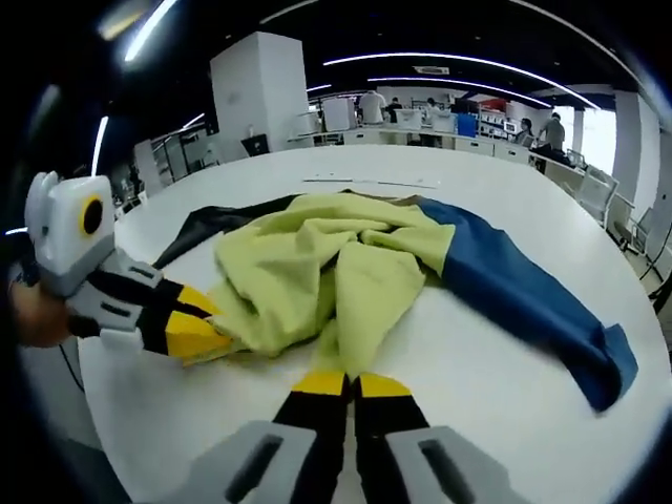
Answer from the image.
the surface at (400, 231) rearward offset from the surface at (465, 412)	4.6 inches
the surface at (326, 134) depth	85.7 inches
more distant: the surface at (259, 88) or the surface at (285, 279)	the surface at (259, 88)
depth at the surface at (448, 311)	6.2 inches
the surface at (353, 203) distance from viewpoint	10.5 inches
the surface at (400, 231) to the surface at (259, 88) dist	119.5 inches
